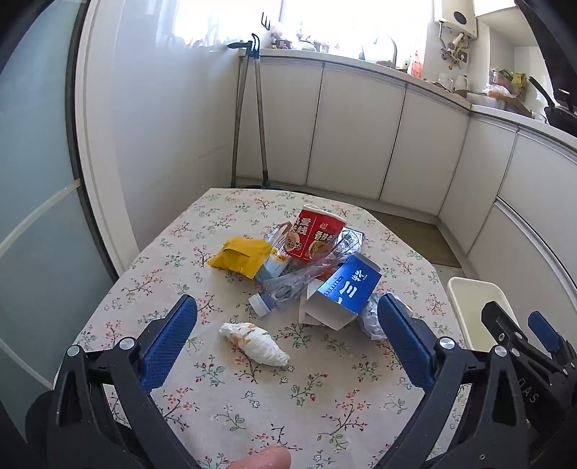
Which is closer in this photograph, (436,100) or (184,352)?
(184,352)

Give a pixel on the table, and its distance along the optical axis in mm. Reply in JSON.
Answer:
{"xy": [325, 404], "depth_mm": 202}

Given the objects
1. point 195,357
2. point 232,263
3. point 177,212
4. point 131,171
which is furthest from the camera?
point 177,212

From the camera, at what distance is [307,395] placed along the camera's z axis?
0.694 ft

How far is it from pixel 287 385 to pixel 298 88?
1.074 meters

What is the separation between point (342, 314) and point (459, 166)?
1.167 metres

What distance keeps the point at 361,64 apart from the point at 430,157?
0.576m

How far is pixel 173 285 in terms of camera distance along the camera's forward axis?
317mm

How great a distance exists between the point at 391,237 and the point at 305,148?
0.693 metres

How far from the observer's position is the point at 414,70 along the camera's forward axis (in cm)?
107.2

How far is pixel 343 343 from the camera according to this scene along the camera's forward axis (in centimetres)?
27.6

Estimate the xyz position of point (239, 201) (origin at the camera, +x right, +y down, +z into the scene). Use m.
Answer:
(-0.123, -0.088, 0.553)

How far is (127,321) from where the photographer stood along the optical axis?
0.249 m

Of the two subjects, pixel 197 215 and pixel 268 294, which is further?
pixel 197 215

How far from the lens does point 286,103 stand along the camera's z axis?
91.6 centimetres

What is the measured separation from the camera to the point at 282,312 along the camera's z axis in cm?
31.1

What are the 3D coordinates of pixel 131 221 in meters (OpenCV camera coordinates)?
(-0.410, -0.039, 0.477)

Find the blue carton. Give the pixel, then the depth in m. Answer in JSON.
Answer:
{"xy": [343, 292], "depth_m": 0.251}

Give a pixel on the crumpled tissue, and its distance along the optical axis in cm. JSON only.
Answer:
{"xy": [254, 343], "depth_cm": 23.9}

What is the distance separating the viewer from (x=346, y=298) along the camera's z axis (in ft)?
0.801
